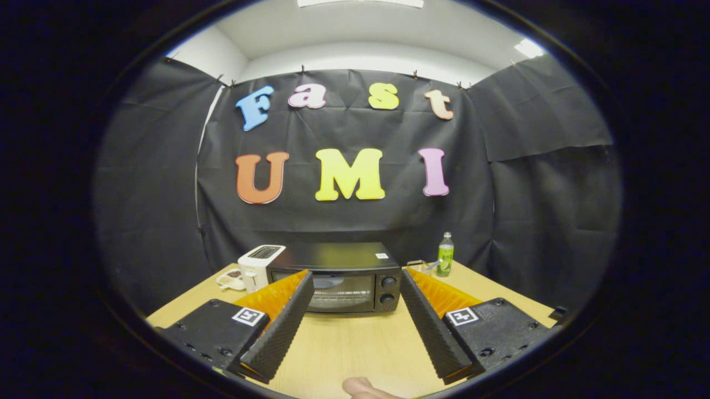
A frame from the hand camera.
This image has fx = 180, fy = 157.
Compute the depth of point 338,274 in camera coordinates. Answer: Around 388 mm
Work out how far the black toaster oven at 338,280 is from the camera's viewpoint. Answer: Around 391 mm
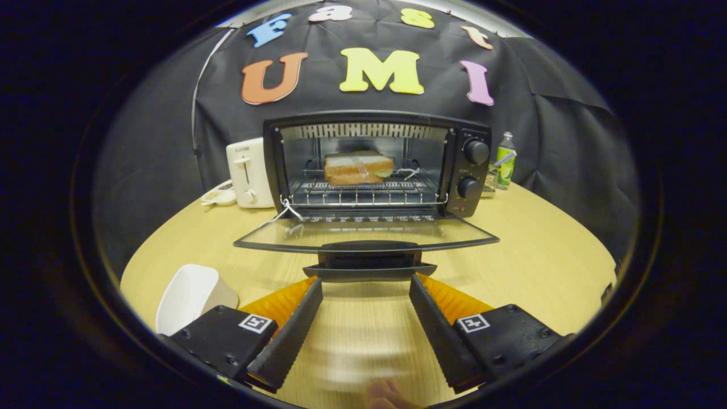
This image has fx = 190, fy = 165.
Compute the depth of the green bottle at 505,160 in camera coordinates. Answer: Around 349 mm
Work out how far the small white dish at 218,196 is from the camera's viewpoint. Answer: Around 388 mm
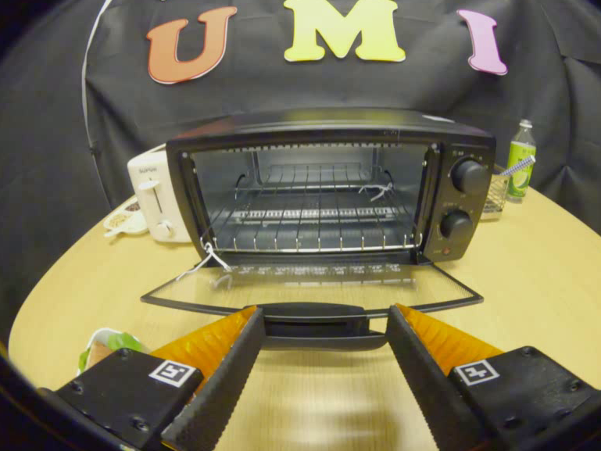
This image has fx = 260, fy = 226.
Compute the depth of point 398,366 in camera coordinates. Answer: Around 178 mm
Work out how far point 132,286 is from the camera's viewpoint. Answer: Around 294 mm
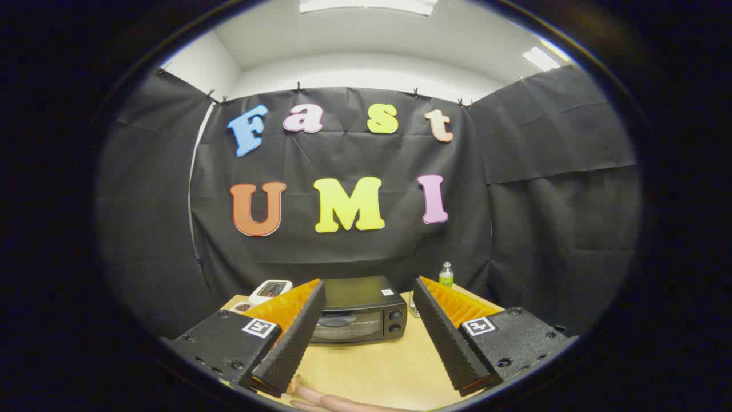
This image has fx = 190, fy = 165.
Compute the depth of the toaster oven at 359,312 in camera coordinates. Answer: Around 407 mm
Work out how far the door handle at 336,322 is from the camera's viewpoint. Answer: Around 391 mm
